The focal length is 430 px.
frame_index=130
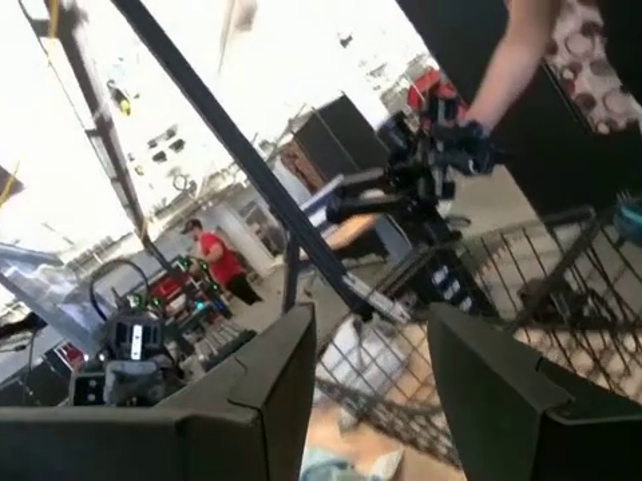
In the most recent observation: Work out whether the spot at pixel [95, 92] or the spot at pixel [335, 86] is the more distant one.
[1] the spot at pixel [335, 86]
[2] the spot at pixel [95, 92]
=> [1] the spot at pixel [335, 86]
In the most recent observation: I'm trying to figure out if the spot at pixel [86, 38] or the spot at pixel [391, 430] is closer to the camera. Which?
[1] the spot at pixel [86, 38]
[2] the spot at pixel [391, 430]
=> [2] the spot at pixel [391, 430]
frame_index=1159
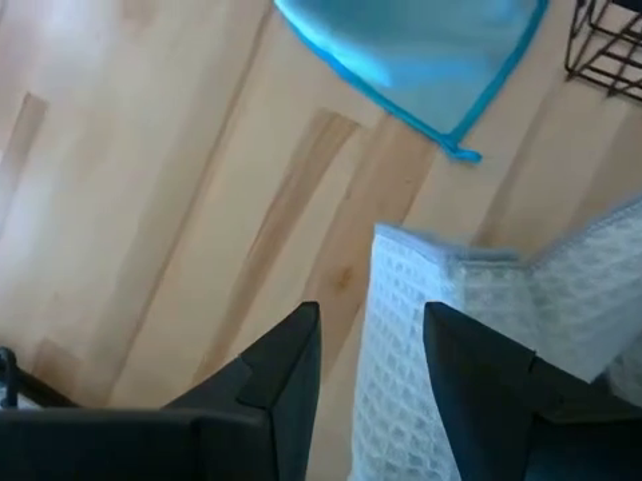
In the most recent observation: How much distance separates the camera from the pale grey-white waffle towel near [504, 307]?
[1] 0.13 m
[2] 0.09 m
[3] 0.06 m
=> [1] 0.13 m
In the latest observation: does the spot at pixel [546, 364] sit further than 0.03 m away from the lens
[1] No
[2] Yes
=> [2] Yes
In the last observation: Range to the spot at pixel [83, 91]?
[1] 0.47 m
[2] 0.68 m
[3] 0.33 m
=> [3] 0.33 m
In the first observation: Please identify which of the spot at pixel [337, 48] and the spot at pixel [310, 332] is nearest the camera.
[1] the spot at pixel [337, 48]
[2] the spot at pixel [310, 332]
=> [2] the spot at pixel [310, 332]
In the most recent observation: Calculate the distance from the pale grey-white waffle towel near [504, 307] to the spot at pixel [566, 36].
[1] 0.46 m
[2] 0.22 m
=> [2] 0.22 m
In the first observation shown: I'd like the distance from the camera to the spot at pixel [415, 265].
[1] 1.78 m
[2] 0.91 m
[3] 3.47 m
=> [2] 0.91 m
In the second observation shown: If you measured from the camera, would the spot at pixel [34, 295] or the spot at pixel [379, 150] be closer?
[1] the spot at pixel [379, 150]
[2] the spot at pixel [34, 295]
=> [1] the spot at pixel [379, 150]
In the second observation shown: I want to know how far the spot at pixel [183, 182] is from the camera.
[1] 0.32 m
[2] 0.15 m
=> [1] 0.32 m
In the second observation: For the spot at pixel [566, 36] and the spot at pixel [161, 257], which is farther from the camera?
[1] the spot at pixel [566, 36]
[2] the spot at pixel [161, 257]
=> [2] the spot at pixel [161, 257]
